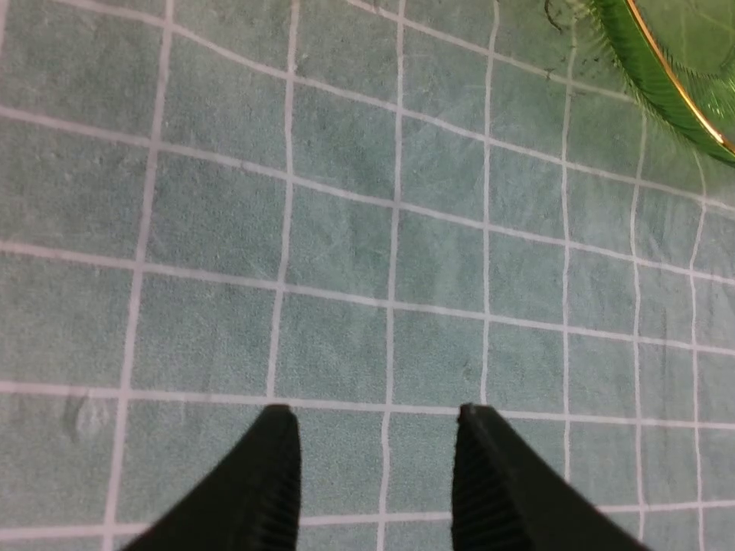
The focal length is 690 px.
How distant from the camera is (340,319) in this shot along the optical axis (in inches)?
10.00

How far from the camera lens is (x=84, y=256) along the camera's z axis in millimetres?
210

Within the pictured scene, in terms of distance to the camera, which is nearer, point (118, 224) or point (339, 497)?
point (118, 224)

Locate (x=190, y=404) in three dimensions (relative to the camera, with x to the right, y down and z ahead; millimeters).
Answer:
(-57, 41, 221)

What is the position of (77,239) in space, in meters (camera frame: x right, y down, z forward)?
(-0.087, -0.011, 0.210)

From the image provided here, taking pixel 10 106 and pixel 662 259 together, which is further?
pixel 662 259

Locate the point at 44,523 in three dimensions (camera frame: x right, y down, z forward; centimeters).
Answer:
(-9.1, 7.0, 19.5)

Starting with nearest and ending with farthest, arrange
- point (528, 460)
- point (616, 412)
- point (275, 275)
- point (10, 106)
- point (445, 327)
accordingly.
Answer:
point (528, 460) < point (10, 106) < point (275, 275) < point (445, 327) < point (616, 412)

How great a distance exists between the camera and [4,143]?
0.202 meters

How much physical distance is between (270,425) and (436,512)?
0.180 metres

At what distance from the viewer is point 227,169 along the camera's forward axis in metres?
0.237

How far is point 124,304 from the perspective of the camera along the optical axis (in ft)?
0.703

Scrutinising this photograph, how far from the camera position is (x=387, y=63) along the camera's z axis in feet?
0.920

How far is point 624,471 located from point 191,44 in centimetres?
26.3

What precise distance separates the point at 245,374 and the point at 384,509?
7.4 cm

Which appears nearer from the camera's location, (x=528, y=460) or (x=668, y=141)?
(x=528, y=460)

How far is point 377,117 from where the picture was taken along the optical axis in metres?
0.274

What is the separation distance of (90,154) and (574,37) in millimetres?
237

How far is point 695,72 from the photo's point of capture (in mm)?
397

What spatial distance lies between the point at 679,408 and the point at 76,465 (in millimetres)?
285

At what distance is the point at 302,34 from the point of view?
0.261m

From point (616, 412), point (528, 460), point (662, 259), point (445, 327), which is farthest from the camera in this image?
point (662, 259)

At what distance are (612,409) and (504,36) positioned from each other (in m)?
0.180
